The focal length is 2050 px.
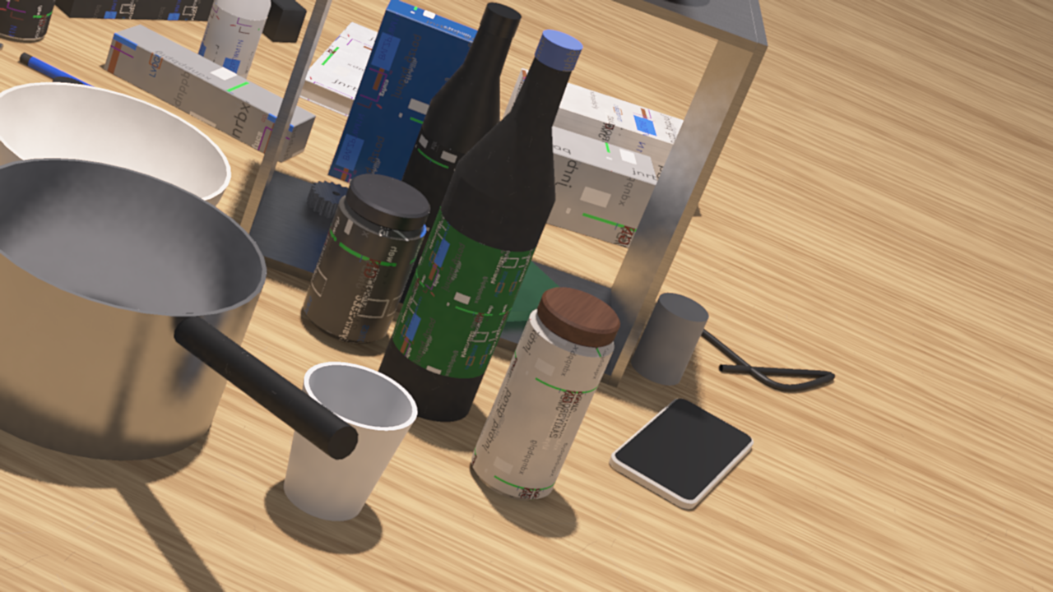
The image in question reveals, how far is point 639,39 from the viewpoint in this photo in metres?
2.513

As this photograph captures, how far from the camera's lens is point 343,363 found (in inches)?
54.40

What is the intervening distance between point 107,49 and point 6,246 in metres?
0.520

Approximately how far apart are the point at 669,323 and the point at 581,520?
0.873 feet

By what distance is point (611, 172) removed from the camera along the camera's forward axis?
6.240 feet

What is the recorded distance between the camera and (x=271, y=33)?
6.798ft

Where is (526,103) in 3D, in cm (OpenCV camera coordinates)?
(0.0, -13.5, 144.1)

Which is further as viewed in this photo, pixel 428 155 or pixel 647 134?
pixel 647 134

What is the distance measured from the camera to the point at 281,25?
2.067 meters

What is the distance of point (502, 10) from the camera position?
164.3 cm

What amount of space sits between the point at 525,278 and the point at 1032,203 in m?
0.974

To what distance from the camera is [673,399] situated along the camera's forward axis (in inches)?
66.98

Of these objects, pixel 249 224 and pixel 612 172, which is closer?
pixel 249 224

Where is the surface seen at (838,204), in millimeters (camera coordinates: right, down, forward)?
(343, -101, 2256)

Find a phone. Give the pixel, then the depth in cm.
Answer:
(681,453), 160.6 cm

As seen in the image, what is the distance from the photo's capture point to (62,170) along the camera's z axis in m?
1.426

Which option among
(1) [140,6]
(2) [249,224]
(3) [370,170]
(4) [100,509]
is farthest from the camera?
(1) [140,6]

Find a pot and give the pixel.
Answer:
[122, 355]

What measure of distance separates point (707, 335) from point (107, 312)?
2.265ft
